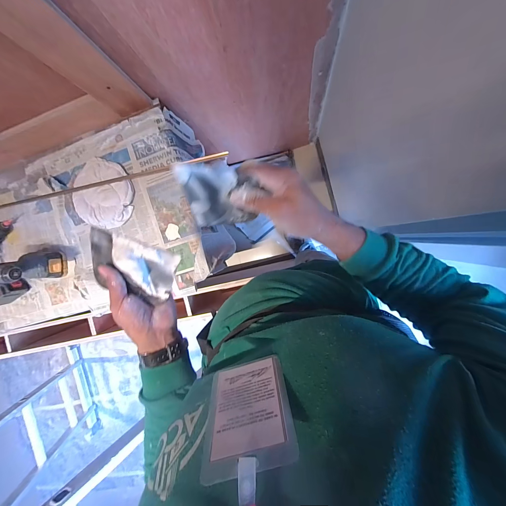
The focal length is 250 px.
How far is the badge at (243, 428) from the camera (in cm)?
21.3
